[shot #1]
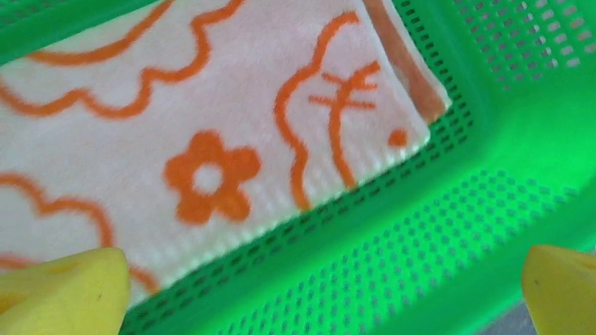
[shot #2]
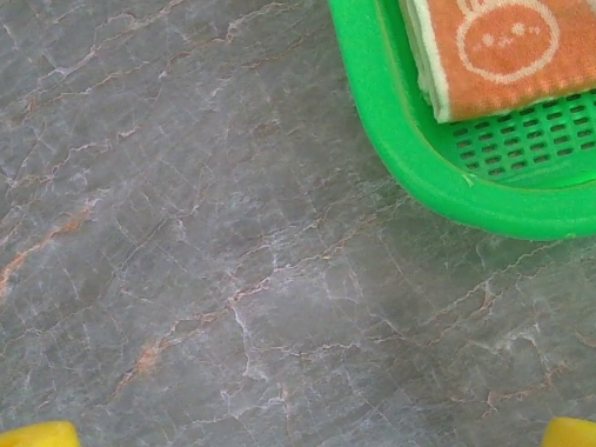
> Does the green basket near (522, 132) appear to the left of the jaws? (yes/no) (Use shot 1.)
no
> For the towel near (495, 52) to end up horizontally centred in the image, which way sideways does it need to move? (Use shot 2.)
left
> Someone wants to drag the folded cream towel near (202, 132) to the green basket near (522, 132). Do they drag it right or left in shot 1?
right
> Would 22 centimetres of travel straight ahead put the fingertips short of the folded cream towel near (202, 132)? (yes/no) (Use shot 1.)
no
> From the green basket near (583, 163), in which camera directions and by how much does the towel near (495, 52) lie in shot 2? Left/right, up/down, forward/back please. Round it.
left: 5 centimetres, then up: 6 centimetres, then back: 0 centimetres
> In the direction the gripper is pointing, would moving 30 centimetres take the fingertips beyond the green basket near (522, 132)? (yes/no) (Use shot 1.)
yes
